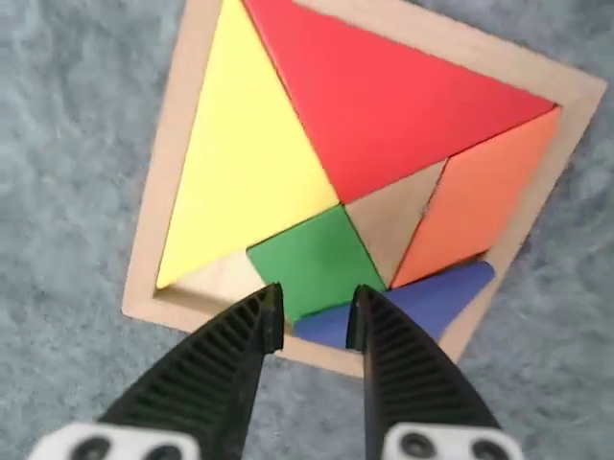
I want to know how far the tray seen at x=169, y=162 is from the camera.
Around 5.3 inches.

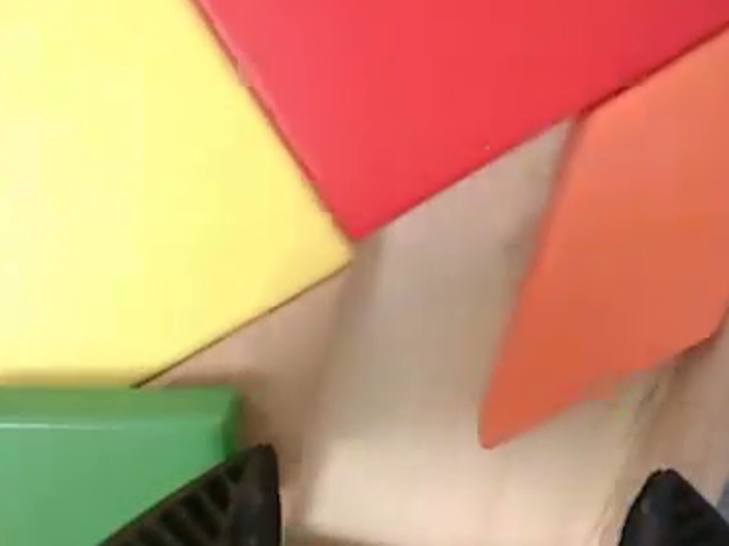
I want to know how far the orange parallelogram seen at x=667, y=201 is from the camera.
Around 4.5 inches.

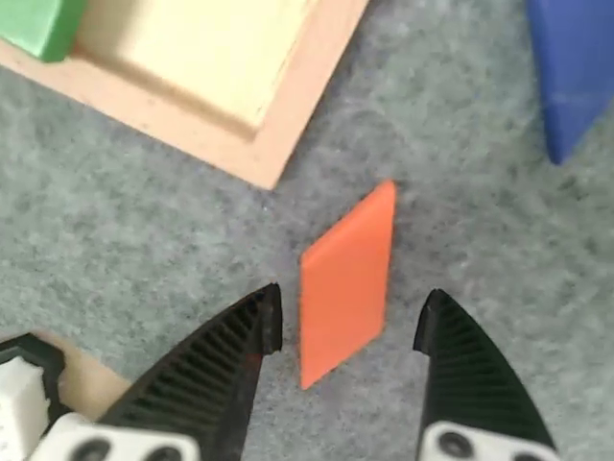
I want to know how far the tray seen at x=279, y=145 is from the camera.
Around 4.2 inches.

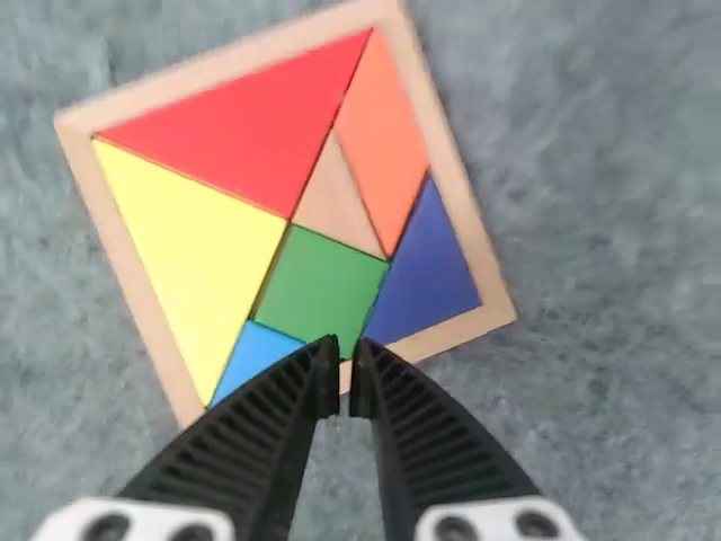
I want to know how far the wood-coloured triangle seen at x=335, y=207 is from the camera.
Around 6.8 inches.

